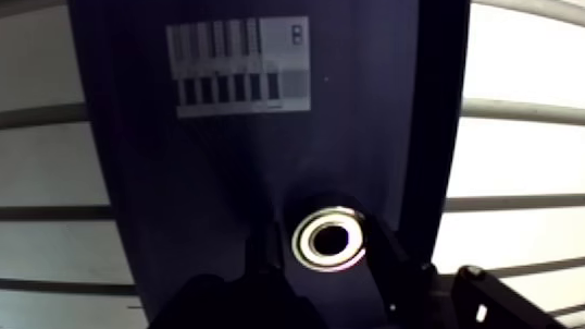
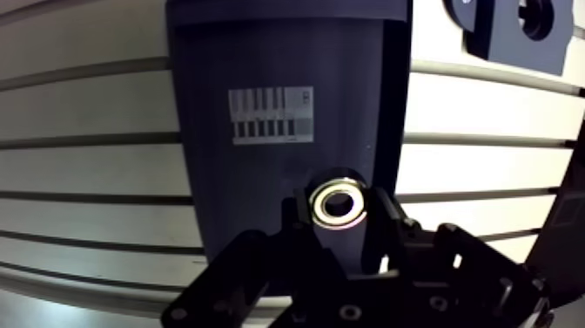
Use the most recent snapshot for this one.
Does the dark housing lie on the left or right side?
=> right
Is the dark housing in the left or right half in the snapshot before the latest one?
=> left
